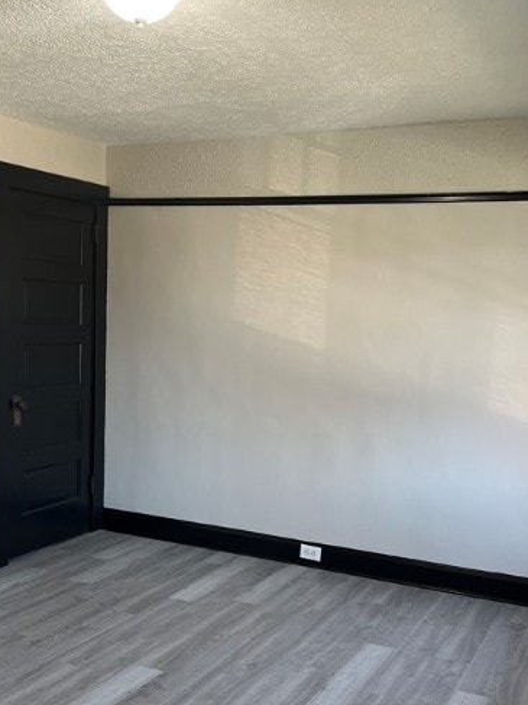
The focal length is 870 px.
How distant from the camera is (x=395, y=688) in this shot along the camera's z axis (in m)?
3.49

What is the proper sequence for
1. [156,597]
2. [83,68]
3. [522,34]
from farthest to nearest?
1. [156,597]
2. [83,68]
3. [522,34]

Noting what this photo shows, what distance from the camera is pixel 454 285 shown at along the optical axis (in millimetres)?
4684

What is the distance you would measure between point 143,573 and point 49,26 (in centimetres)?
292

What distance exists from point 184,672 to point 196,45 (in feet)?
8.21

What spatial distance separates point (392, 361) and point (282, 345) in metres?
0.68

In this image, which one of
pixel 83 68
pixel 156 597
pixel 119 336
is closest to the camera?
pixel 83 68

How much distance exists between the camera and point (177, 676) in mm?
3514

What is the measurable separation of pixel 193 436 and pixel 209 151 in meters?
1.73

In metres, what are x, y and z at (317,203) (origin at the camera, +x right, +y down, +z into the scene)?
(0.30, -0.83, 5.00)

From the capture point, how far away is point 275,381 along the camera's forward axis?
17.0 ft

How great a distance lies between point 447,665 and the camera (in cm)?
375

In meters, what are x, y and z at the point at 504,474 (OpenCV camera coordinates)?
(1.27, 0.64, 4.61)

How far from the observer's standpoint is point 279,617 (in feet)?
14.0

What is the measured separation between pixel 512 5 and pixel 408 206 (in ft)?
6.33

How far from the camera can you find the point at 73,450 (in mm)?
5476

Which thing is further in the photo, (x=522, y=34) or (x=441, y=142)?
(x=441, y=142)

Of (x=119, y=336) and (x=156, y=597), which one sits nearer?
(x=156, y=597)

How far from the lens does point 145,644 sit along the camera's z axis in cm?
384

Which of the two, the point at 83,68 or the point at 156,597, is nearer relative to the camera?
the point at 83,68

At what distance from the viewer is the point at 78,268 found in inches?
213

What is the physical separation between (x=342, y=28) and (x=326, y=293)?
1.99 m

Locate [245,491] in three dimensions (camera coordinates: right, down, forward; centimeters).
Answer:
(-12, 85, 529)
